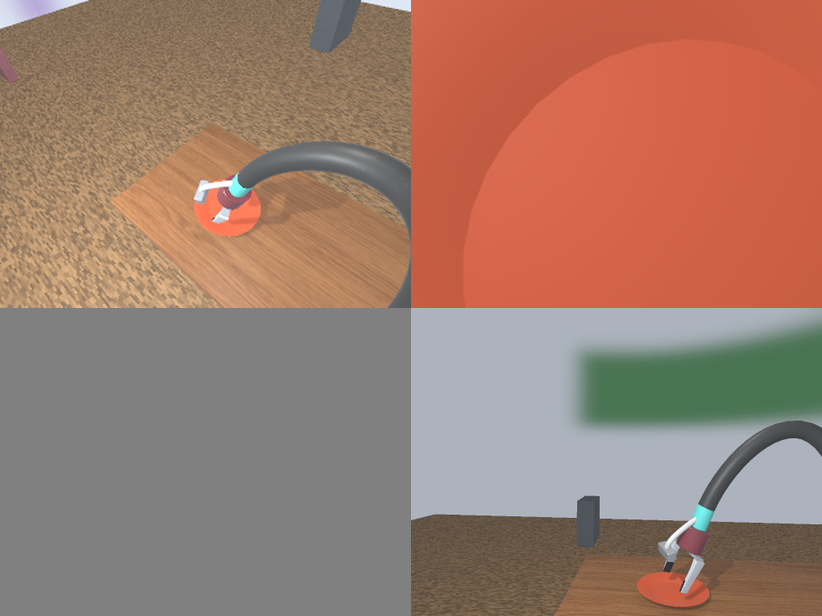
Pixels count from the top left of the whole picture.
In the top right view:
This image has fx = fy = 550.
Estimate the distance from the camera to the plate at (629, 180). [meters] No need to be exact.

0.14 meters

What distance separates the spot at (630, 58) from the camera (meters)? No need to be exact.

0.13 meters

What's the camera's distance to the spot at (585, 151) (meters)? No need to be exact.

0.13 meters

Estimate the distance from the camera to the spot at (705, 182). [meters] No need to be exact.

0.14 meters

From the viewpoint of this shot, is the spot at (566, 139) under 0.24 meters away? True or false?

true

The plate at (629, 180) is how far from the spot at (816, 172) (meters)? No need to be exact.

0.05 meters

